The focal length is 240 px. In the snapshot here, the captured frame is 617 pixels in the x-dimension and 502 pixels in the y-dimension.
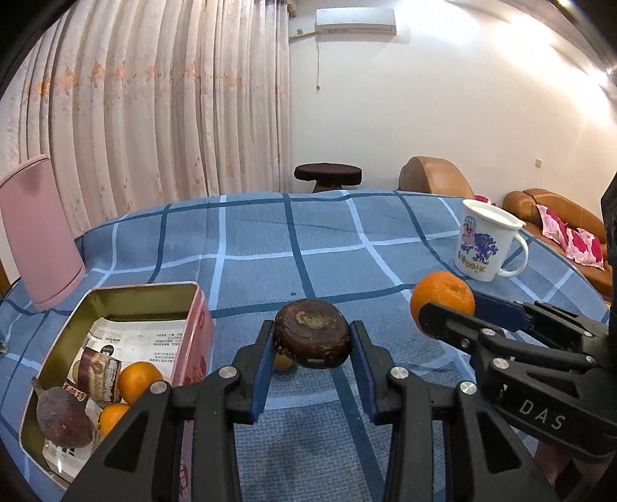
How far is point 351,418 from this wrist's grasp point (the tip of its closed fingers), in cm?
7.5

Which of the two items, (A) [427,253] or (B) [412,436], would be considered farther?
(A) [427,253]

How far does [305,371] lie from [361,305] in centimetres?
9.5

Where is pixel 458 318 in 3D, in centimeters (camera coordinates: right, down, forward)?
(7.6, 2.7, 10.3)

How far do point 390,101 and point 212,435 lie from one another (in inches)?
101.61

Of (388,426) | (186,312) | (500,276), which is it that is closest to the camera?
(388,426)

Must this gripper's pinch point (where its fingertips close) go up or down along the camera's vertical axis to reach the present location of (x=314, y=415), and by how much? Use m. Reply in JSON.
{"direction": "down", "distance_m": 0.067}

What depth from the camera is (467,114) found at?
1.611m

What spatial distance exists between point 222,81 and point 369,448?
1816mm

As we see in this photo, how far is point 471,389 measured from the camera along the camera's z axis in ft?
0.199

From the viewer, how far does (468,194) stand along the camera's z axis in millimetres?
1037

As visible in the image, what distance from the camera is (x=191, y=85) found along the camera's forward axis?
35.03 inches

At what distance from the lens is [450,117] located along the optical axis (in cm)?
170.6

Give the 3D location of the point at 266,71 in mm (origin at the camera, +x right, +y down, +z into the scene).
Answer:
(-392, -1705, 1534)

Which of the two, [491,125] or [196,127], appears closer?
[196,127]

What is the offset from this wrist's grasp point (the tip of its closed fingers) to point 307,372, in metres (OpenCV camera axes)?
(-0.003, 0.047, 0.040)

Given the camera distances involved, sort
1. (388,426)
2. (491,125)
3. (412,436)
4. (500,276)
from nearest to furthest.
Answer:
(412,436) → (388,426) → (500,276) → (491,125)

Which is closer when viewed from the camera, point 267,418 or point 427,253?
point 267,418

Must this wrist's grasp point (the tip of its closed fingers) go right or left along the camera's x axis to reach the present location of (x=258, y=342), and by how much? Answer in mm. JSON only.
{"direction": "left", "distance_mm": 22}

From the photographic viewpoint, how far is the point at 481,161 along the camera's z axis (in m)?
1.802

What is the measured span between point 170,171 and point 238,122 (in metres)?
0.736

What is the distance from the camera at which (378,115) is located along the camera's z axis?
6.429 ft

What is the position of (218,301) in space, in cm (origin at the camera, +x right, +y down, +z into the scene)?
(-9.7, 3.7, 23.6)

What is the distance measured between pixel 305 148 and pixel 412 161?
126.7 cm

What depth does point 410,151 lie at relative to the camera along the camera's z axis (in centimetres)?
205.4

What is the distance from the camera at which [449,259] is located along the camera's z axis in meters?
0.321

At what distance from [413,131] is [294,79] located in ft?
4.427
